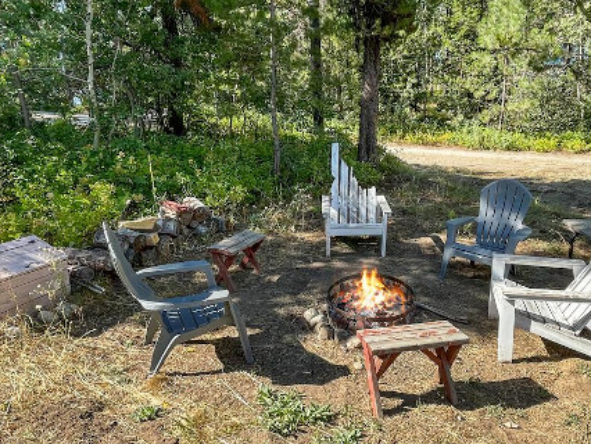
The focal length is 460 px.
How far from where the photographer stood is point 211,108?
9991 mm

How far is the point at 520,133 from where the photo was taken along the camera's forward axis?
46.8 ft

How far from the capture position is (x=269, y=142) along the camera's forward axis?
362 inches

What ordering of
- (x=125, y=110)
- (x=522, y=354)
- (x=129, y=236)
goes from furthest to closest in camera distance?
(x=125, y=110)
(x=129, y=236)
(x=522, y=354)

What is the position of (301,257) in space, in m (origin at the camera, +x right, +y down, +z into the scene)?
(0.10, 0.41, 5.59)

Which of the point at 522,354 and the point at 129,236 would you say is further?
the point at 129,236

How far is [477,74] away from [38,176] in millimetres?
14169

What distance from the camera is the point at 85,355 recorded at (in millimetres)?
3662

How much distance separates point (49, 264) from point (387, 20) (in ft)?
21.7

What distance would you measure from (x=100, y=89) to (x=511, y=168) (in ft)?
30.4

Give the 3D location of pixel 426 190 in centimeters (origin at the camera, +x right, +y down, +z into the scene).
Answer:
(249, -61, 839)

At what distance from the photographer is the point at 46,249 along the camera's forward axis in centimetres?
439

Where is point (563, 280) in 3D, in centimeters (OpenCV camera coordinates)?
(295, 63, 480)

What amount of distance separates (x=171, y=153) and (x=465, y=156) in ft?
29.0

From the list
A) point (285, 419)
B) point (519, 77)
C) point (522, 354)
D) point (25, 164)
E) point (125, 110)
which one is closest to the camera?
point (285, 419)

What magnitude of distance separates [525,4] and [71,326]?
20.9 feet

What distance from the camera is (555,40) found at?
7.32m

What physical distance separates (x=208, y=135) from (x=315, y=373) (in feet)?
24.1

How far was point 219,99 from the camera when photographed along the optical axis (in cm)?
883

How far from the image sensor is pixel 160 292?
16.0 ft

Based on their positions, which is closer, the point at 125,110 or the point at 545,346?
the point at 545,346

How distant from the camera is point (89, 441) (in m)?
2.83

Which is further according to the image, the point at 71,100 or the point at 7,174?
the point at 71,100
